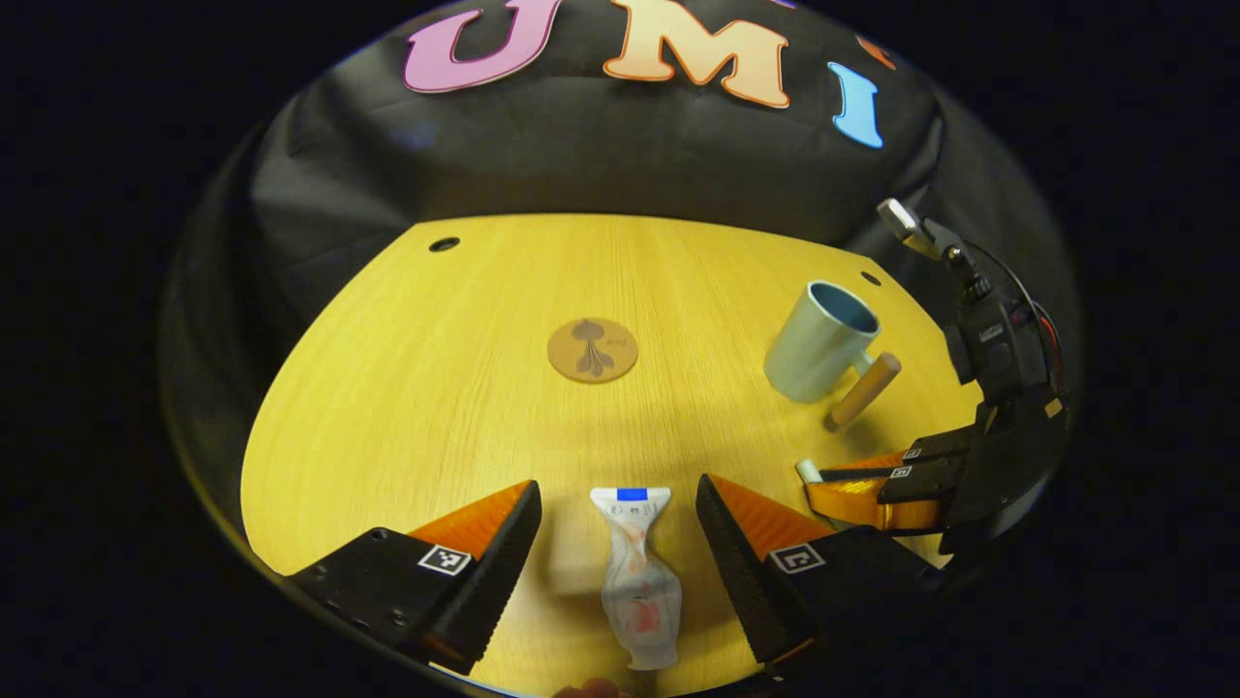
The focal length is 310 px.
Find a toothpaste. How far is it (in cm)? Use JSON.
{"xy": [636, 572], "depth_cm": 13.4}
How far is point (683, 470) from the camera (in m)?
0.20
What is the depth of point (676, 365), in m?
0.27
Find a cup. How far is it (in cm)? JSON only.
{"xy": [821, 340], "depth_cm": 20.1}
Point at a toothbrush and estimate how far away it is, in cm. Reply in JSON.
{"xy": [807, 470], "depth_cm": 19.1}
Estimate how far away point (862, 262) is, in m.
0.55
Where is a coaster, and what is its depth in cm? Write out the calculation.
Position in the image: (592, 350)
Edge pixels: (547, 350), (637, 350)
Size in the image = 637 - 547 = 90 px
Real size ≈ 8.2 cm
Depth = focal length * real size / size in the image = 310 * 8.2 / 90 = 28.2 cm
